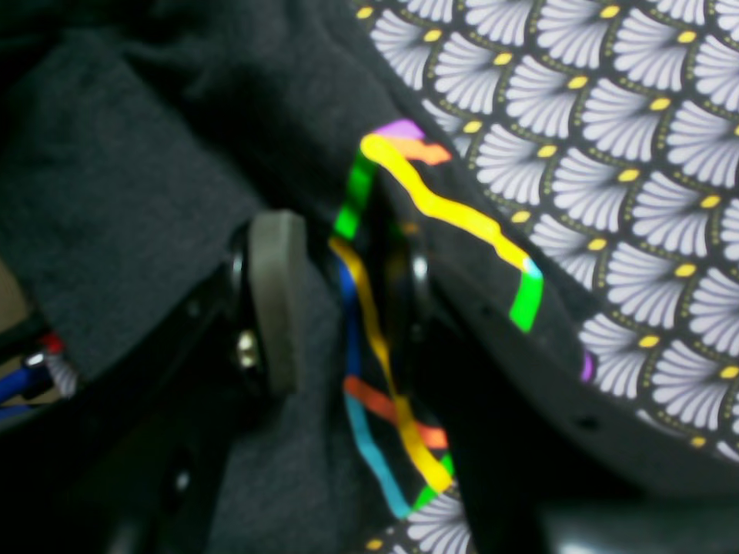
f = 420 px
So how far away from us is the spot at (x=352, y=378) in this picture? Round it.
About 14 centimetres from the camera.
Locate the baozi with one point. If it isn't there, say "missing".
missing
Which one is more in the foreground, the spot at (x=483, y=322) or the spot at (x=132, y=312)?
That would be the spot at (x=483, y=322).
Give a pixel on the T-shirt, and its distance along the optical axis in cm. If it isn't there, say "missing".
(x=117, y=192), 14 centimetres
